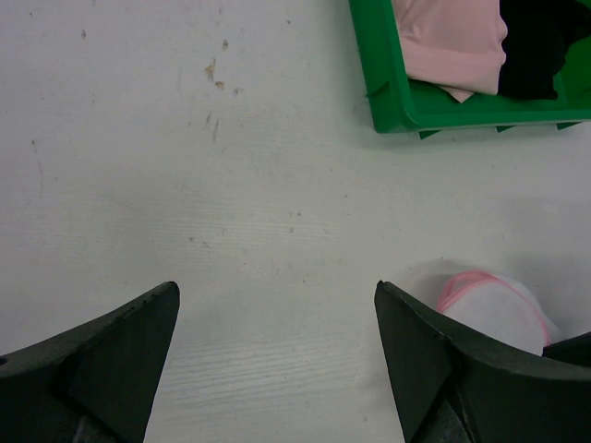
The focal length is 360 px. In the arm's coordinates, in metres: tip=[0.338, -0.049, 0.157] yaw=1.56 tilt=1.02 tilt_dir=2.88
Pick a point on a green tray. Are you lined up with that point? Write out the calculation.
Green tray: pixel (383, 82)
Where the gripper would land if lowered vertically: (216, 277)
Error right in the image ≈ 0.139 m
Error up in the image ≈ 0.178 m
Image right, in the arm's axes = (cos(yaw), sin(yaw)) = (cos(1.56), sin(1.56)) = (0.011, 1.000)
Image up, in the arm's axes = (-sin(yaw), cos(yaw)) = (-1.000, 0.011)
Move = error right × image right + error up × image up = 0.139 × (0.011, 1.000) + 0.178 × (-1.000, 0.011) = (-0.176, 0.141) m
Target = tip + move = (0.338, -0.049) + (-0.176, 0.141) = (0.162, 0.092) m
Length of the move = √((-0.176)² + 0.141²) = 0.226 m
Lined up (within 0.02 m)? 0.226 ≥ 0.02, so no
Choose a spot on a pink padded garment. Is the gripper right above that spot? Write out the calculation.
Pink padded garment: pixel (447, 41)
Where the gripper would land if lowered vertically: (216, 277)
Error right in the image ≈ 0.225 m
Error up in the image ≈ 0.245 m
Image right, in the arm's axes = (cos(yaw), sin(yaw)) = (cos(1.56), sin(1.56)) = (0.011, 1.000)
Image up, in the arm's axes = (-sin(yaw), cos(yaw)) = (-1.000, 0.011)
Move = error right × image right + error up × image up = 0.225 × (0.011, 1.000) + 0.245 × (-1.000, 0.011) = (-0.243, 0.228) m
Target = tip + move = (0.338, -0.049) + (-0.243, 0.228) = (0.095, 0.179) m
Length of the move = √((-0.243)² + 0.228²) = 0.333 m
Lined up (within 0.02 m)? 0.333 ≥ 0.02, so no
